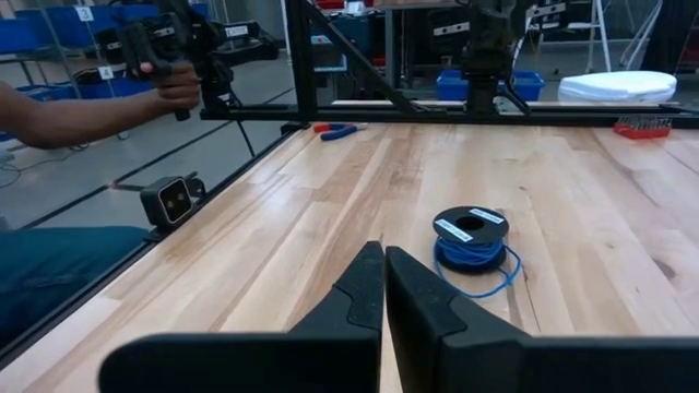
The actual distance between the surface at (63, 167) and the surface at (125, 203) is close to one hundred fifteen centimetres.
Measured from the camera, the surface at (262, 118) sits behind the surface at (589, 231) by forty-six centimetres.
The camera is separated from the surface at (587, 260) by thirty-two centimetres.
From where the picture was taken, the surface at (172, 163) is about two hundred eighty centimetres away.
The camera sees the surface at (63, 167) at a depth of two hundred eighty-seven centimetres.
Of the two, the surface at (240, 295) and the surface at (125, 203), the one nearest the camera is the surface at (240, 295).
